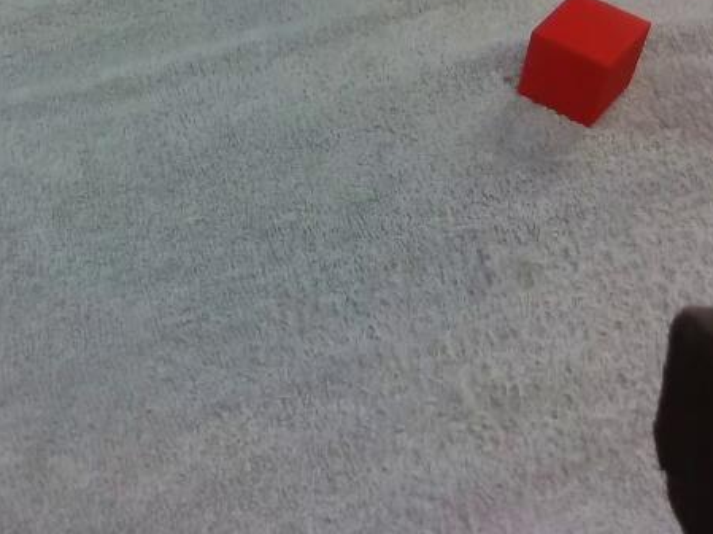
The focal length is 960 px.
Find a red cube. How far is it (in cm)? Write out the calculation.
Position in the image: (580, 56)
Edge pixels: (557, 111), (605, 2)
Size in the image = √((605 - 557)² + (111 - 2)²) = 119 px
Physical size ≈ 5.5 cm
Distance from the camera = focal length × physical size / size in the image = 960 × 5.5 / 119 = 44.4 cm
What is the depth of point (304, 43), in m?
0.513
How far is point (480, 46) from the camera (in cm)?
50.2
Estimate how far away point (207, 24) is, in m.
0.529
